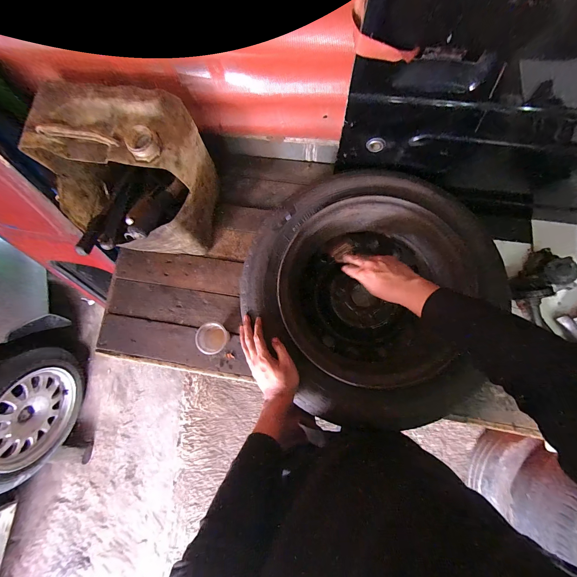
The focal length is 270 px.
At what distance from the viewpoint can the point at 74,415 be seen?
138.2 cm

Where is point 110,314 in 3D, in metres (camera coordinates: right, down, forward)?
(-0.476, 0.071, 0.732)

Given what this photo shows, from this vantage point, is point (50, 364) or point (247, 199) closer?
point (247, 199)

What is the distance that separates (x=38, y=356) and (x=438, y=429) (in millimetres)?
1765

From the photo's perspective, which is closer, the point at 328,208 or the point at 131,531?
the point at 328,208

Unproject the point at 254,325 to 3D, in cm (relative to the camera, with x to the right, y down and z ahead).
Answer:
(-6.6, 7.2, 53.7)

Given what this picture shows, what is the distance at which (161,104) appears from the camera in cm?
50.2

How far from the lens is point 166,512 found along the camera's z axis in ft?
4.165

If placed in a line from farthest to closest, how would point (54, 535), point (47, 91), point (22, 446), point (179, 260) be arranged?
point (54, 535), point (22, 446), point (179, 260), point (47, 91)

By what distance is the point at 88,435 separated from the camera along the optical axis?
1395mm

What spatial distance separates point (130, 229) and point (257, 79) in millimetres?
380

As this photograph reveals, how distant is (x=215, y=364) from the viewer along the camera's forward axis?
0.690 metres

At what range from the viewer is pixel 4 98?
560 millimetres

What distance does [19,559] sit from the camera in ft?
4.144

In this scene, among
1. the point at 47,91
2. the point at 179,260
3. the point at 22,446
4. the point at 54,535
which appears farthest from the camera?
the point at 54,535

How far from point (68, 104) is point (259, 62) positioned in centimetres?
36.4

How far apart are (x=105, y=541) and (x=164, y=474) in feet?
1.408

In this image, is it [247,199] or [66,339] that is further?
[66,339]

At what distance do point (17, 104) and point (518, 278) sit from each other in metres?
1.217

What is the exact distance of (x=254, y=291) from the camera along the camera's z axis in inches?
21.90

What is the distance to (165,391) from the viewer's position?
1.334 m

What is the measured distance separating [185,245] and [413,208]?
0.521 meters

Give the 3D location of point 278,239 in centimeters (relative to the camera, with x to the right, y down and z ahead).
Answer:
(-2.0, -10.2, 57.5)
